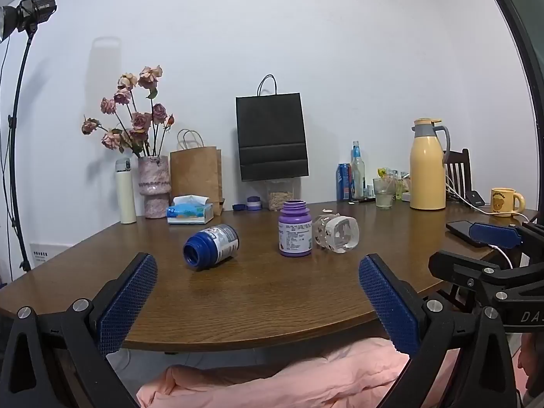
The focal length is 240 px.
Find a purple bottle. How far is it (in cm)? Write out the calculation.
Position in the image: (294, 220)
Edges: (294, 200), (296, 256)
Size in the image = √((296 - 294)² + (256 - 200)²) = 56 px
Real size ≈ 10.2 cm
Depth = focal length · real size / size in the image = 240 · 10.2 / 56 = 43.7 cm
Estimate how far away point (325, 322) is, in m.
0.216
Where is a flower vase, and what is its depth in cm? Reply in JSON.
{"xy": [154, 185], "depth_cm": 82.7}
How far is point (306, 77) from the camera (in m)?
0.988
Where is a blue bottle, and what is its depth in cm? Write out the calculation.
Position in the image: (212, 245)
Edges: (202, 230), (218, 262)
Size in the image = √((218 - 202)² + (262 - 230)²) = 36 px
Real size ≈ 6.0 cm
Depth = focal length · real size / size in the image = 240 · 6.0 / 36 = 40.0 cm
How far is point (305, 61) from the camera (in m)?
0.983
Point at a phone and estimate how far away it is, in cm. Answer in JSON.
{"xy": [460, 228], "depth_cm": 39.2}
